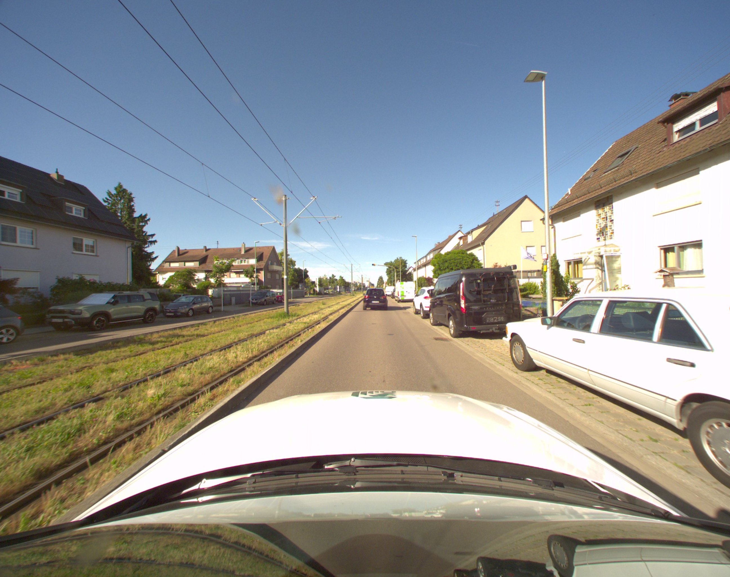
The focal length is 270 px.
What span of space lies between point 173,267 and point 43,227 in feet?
149

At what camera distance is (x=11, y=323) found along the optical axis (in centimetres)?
980

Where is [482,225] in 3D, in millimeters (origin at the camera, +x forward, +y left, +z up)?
(34664, -14295, 7728)

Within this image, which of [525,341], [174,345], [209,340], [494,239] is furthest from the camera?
[494,239]

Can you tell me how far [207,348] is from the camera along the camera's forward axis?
7.66 meters

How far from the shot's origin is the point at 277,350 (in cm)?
717

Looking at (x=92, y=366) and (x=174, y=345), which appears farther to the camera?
(x=174, y=345)

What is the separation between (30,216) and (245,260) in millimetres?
40972

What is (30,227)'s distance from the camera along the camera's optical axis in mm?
18216

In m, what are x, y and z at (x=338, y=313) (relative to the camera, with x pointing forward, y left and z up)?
(16.87, 1.96, -1.62)

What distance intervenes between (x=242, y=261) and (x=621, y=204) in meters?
61.0

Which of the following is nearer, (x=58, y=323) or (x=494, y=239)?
(x=58, y=323)

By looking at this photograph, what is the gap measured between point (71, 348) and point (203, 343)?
3302 mm

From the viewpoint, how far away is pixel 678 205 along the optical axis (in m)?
10.9

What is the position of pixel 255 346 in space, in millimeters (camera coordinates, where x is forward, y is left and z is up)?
(7596, 3181, -1644)

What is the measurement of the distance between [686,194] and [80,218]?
37.0m

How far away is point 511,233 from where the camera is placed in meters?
29.1

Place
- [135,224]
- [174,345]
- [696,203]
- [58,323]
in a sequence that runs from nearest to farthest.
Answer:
[174,345], [696,203], [58,323], [135,224]

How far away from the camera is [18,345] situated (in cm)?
952

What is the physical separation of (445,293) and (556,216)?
13.9m

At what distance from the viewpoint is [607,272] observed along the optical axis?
13.3 m

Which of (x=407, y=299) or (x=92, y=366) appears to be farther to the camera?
(x=407, y=299)

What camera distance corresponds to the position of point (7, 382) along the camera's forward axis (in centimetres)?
501
